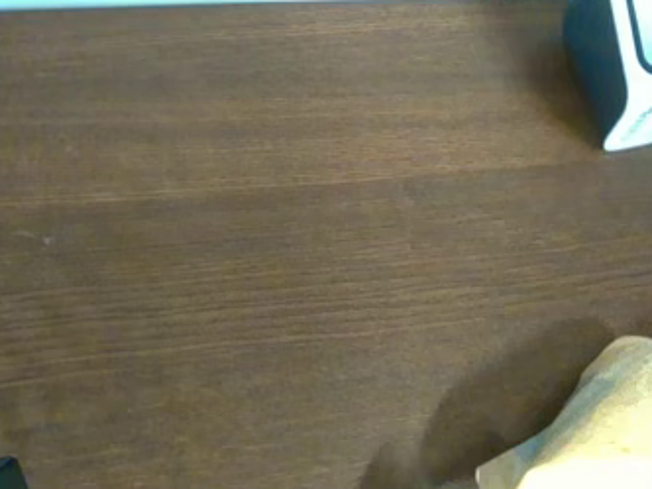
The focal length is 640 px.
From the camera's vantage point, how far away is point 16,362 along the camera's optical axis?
0.363m

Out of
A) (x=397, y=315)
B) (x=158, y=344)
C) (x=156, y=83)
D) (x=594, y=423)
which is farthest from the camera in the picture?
(x=156, y=83)

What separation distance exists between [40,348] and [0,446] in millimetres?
56

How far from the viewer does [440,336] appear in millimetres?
402

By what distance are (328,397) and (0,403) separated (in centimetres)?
18.3

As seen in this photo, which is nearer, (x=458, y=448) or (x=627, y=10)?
(x=458, y=448)

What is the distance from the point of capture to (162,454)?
0.356 metres

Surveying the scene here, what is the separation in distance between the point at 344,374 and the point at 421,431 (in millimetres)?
57

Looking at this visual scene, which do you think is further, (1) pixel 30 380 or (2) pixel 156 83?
(2) pixel 156 83

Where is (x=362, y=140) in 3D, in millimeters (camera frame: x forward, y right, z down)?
(444, 25, -72)

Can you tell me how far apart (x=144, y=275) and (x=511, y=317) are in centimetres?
23.5

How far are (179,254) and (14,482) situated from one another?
1.017ft

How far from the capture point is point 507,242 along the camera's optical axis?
0.432 meters

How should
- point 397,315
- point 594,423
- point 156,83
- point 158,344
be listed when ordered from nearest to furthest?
point 594,423, point 158,344, point 397,315, point 156,83

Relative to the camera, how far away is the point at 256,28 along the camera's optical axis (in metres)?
0.464

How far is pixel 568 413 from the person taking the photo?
14.23 inches

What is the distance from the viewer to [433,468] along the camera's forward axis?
0.372 metres

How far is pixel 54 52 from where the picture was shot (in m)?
0.435

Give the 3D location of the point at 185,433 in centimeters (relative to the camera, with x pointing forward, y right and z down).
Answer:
(36.2, -8.0, 10.7)

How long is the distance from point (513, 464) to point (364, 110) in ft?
0.829

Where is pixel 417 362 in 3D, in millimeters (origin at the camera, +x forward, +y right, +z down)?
(394, 57, 74)

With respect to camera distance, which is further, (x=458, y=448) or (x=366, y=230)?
(x=366, y=230)

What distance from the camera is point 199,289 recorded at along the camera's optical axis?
39.2cm
